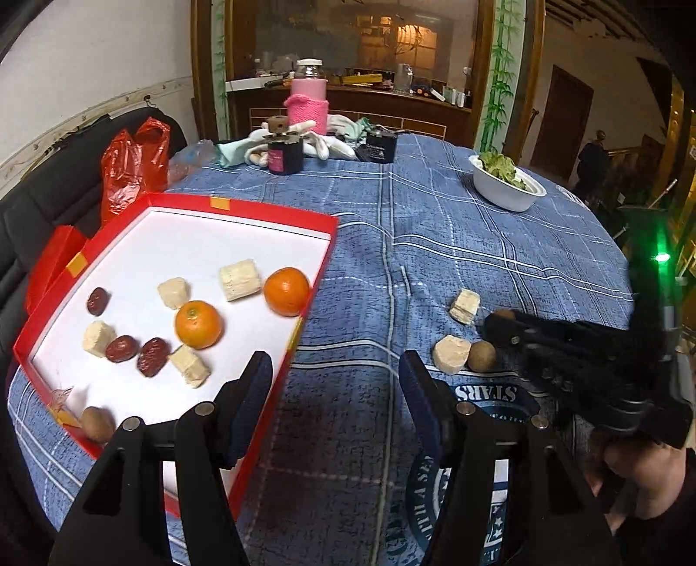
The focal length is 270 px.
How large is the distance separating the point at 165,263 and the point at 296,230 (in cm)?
14.0

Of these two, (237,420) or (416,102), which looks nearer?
(237,420)

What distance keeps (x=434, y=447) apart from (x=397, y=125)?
4.135 feet

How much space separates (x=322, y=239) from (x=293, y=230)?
0.102ft

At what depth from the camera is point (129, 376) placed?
14.6 cm

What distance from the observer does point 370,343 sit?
18.2cm

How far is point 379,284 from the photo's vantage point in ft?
0.752

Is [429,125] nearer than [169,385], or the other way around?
[169,385]

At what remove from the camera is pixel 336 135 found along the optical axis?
52.8cm

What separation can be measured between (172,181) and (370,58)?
108.5 centimetres

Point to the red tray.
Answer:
[322, 244]

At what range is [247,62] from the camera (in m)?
1.047

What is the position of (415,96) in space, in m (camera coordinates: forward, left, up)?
(0.931, -0.353, 0.832)

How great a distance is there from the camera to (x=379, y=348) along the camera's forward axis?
0.177m

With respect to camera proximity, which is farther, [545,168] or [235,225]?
[545,168]

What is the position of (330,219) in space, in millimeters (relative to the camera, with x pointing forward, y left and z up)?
(254, 4, 63)

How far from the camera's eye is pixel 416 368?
3.91 inches

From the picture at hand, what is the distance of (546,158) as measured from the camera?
9.908 feet
